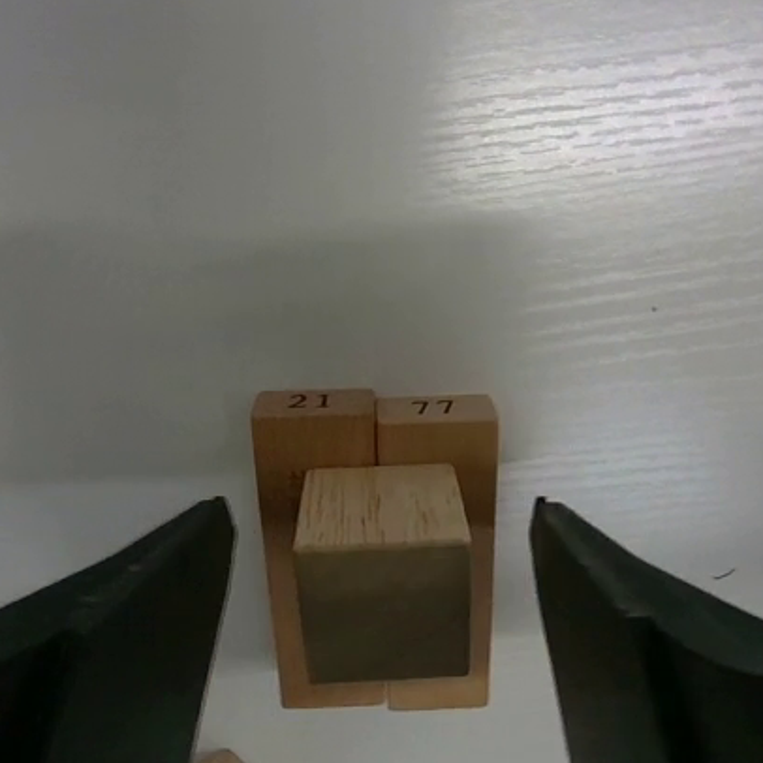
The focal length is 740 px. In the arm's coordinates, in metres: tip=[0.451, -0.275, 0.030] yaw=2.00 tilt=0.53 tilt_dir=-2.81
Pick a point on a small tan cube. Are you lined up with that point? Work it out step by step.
Small tan cube: pixel (380, 532)
Where the gripper would land: (377, 513)
Gap right in the image ~ 0.000 m
Gap up in the image ~ 0.008 m (measured in the arm's xy plane; from this camera angle, the point appears below the landing spot)
Image right, in the arm's axes = (cos(yaw), sin(yaw)) = (cos(2.00), sin(2.00)) = (-0.416, 0.909)
Image up, in the arm's axes = (-sin(yaw), cos(yaw)) = (-0.909, -0.416)
Move = gap right * image right + gap up * image up = 0.000 * (-0.416, 0.909) + 0.008 * (-0.909, -0.416) = (-0.007, -0.003) m
Target = tip + move = (0.451, -0.275) + (-0.007, -0.003) = (0.444, -0.278) m
Distance to move = sqrt((-0.007)**2 + (-0.003)**2) = 0.008 m
Lined up (within 0.02 m)? 0.008 < 0.02, so yes
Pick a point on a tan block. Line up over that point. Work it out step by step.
Tan block: pixel (301, 429)
Where the gripper would land: (377, 513)
Gap right in the image ~ -0.014 m
Gap up in the image ~ 0.017 m
Image right, in the arm's axes = (cos(yaw), sin(yaw)) = (cos(2.00), sin(2.00)) = (-0.416, 0.909)
Image up, in the arm's axes = (-sin(yaw), cos(yaw)) = (-0.909, -0.416)
Move = gap right * image right + gap up * image up = -0.014 * (-0.416, 0.909) + 0.017 * (-0.909, -0.416) = (-0.010, -0.020) m
Target = tip + move = (0.451, -0.275) + (-0.010, -0.020) = (0.441, -0.295) m
Distance to move = sqrt((-0.010)**2 + (-0.020)**2) = 0.022 m
Lined up before the move (within 0.02 m)? 0.022 >= 0.02, so no
